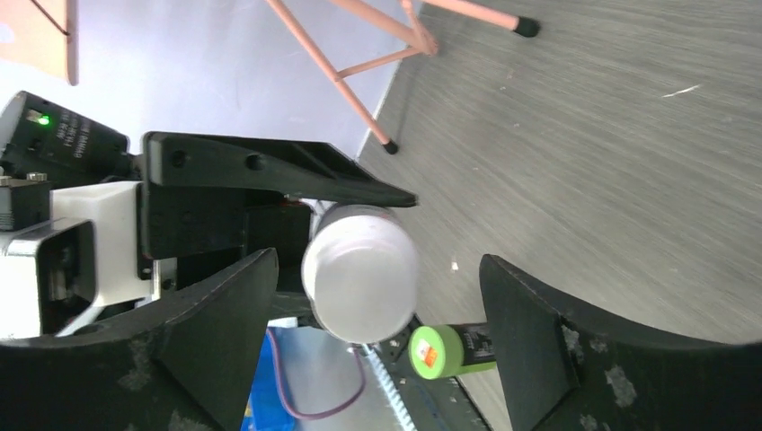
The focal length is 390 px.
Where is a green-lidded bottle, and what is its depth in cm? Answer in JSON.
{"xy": [451, 349], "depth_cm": 36.1}
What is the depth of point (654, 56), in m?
0.34
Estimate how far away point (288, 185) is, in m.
0.19
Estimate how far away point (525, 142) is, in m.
0.44
